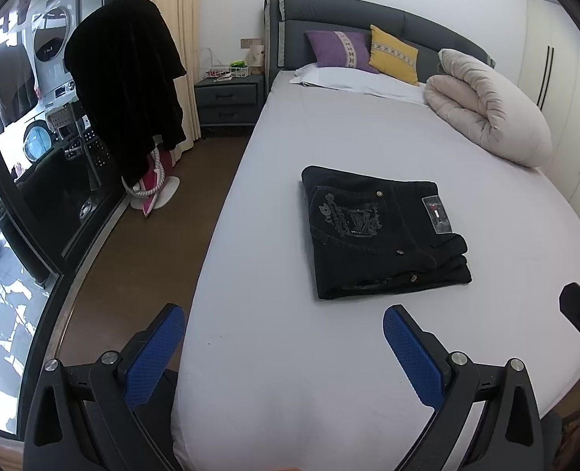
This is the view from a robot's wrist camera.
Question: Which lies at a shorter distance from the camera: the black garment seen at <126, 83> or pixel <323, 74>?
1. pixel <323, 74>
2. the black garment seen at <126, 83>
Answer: 2

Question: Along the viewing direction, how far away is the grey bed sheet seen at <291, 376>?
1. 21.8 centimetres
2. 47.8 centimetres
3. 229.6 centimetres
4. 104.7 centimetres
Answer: 1

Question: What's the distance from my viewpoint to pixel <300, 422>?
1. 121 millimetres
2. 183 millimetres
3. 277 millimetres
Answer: 2

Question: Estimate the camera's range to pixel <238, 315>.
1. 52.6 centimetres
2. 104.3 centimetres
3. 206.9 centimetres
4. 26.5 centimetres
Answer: 4

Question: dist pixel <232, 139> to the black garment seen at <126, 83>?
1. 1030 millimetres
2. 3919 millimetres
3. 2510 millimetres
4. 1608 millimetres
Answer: 1

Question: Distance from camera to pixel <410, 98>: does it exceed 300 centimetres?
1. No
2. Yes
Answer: 1

